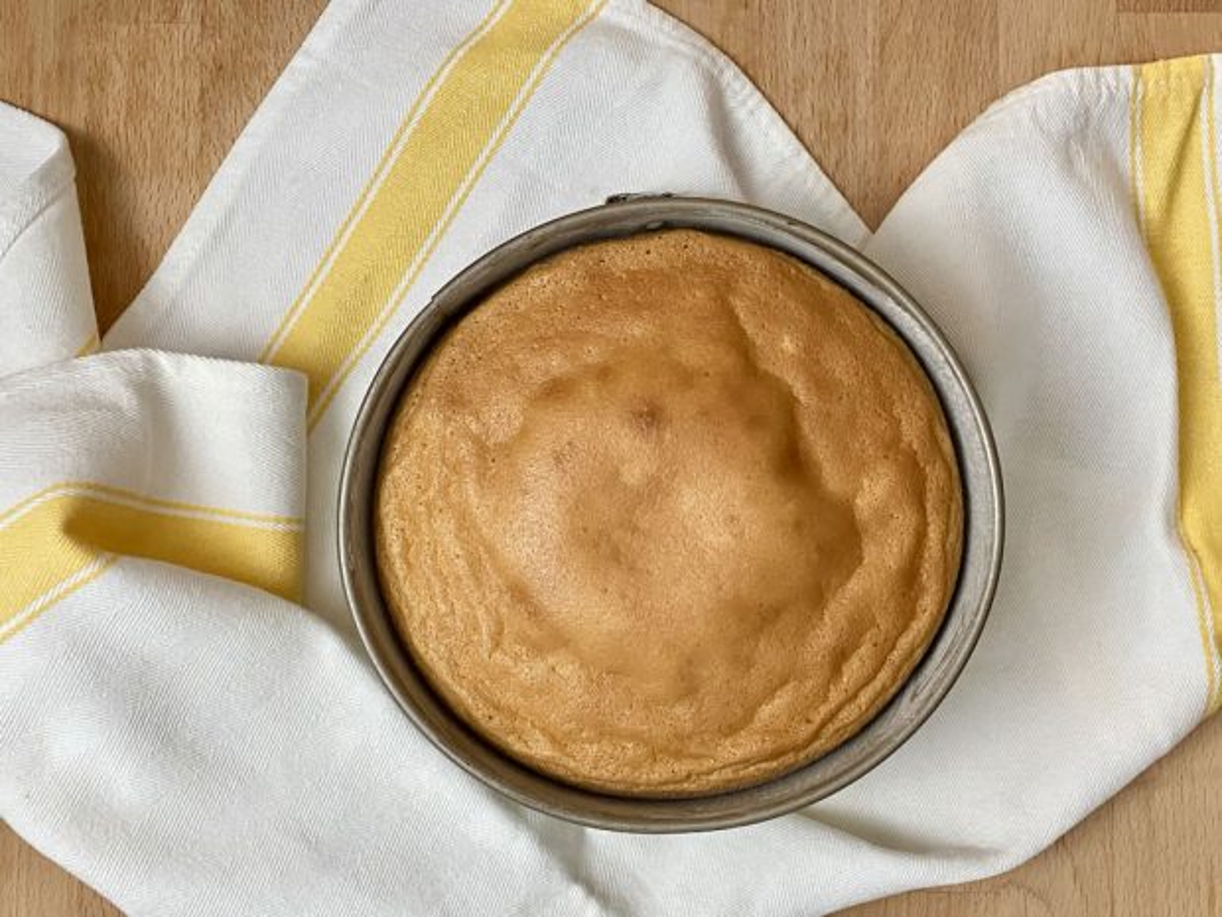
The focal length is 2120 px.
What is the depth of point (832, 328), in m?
0.77
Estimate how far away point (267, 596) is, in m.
0.88
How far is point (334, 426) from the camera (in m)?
0.91
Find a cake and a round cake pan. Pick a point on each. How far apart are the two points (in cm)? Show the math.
Cake: at (667, 513), depth ≈ 73.6 cm
Round cake pan: at (807, 775), depth ≈ 79.3 cm
Offset in the image plane ≈ 11.3 cm
Depth offset = 79.3 - 73.6 = 5.7 cm
Straight-line distance = √(offset in the image plane² + depth offset²) = √(11.3² + 5.7²) = 12.7 cm
